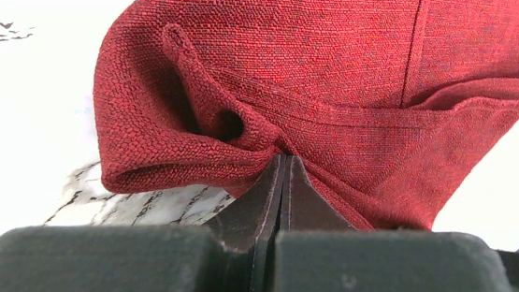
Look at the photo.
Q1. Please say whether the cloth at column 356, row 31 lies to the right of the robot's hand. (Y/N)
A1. Y

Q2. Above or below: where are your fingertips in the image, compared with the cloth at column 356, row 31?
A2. below

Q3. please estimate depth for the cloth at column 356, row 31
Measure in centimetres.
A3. 15.9 cm

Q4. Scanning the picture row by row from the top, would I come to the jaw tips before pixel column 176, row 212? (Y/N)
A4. Y

